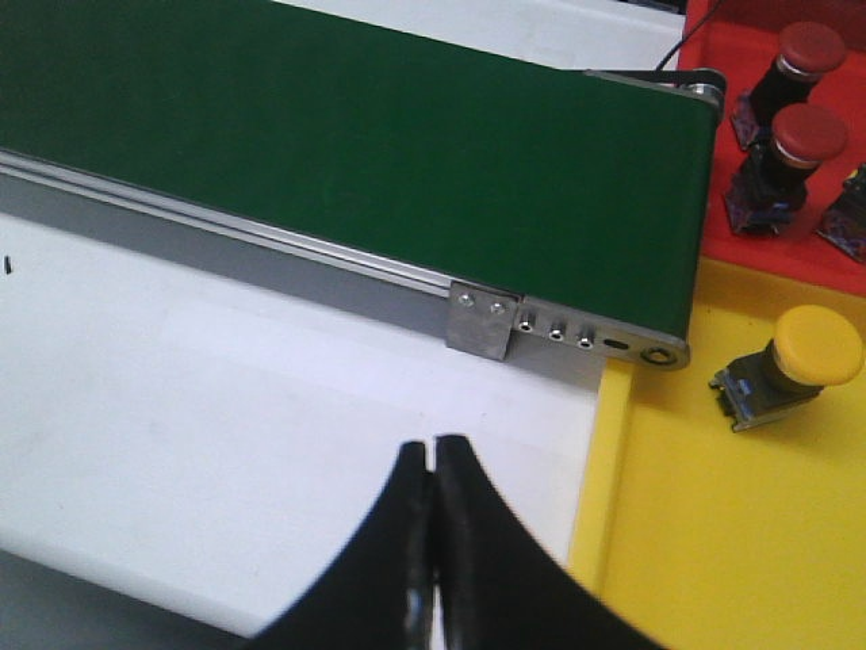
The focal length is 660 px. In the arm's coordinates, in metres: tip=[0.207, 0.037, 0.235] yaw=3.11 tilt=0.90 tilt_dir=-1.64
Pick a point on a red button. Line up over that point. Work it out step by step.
Red button: pixel (809, 46)
Spot straight below the gripper: (427, 629)
Offset right in the picture ≈ 0.220 m
Offset up in the picture ≈ 0.290 m
Picture right, in the arm's axes = (cos(yaw), sin(yaw)) = (cos(3.11), sin(3.11)) = (-1.000, 0.032)
Picture up, in the arm's axes = (-sin(yaw), cos(yaw)) = (-0.032, -1.000)
Move = offset right * picture right + offset up * picture up = 0.220 * (-1.000, 0.032) + 0.290 * (-0.032, -1.000) = (-0.229, -0.283) m
Goal = tip + move = (0.207, 0.037) + (-0.229, -0.283) = (-0.022, -0.246) m
Length of the move = sqrt((-0.229)^2 + (-0.283)^2) = 0.364 m
Already lined up (within 0.02 m)? 0.364 >= 0.02, so no
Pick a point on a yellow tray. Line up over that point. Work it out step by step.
Yellow tray: pixel (720, 538)
Spot straight below the gripper: (427, 629)
Offset right in the picture ≈ 0.142 m
Offset up in the picture ≈ 0.039 m
Picture right, in the arm's axes = (cos(yaw), sin(yaw)) = (cos(3.11), sin(3.11)) = (-1.000, 0.032)
Picture up, in the arm's axes = (-sin(yaw), cos(yaw)) = (-0.032, -1.000)
Move = offset right * picture right + offset up * picture up = 0.142 * (-1.000, 0.032) + 0.039 * (-0.032, -1.000) = (-0.143, -0.034) m
Goal = tip + move = (0.207, 0.037) + (-0.143, -0.034) = (0.064, 0.003) m
Length of the move = sqrt((-0.143)^2 + (-0.034)^2) = 0.147 m
Already lined up (within 0.02 m)? 0.147 >= 0.02, so no
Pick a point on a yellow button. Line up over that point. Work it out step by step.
Yellow button: pixel (819, 345)
Spot straight below the gripper: (427, 629)
Offset right in the picture ≈ 0.170 m
Offset up in the picture ≈ 0.102 m
Picture right, in the arm's axes = (cos(yaw), sin(yaw)) = (cos(3.11), sin(3.11)) = (-1.000, 0.032)
Picture up, in the arm's axes = (-sin(yaw), cos(yaw)) = (-0.032, -1.000)
Move = offset right * picture right + offset up * picture up = 0.170 * (-1.000, 0.032) + 0.102 * (-0.032, -1.000) = (-0.173, -0.097) m
Goal = tip + move = (0.207, 0.037) + (-0.173, -0.097) = (0.034, -0.060) m
Length of the move = sqrt((-0.173)^2 + (-0.097)^2) = 0.198 m
Already lined up (within 0.02 m)? 0.198 >= 0.02, so no
